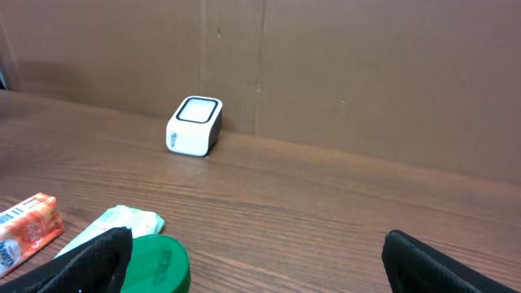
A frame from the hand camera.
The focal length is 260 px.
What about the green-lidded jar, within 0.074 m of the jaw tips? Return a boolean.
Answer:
false
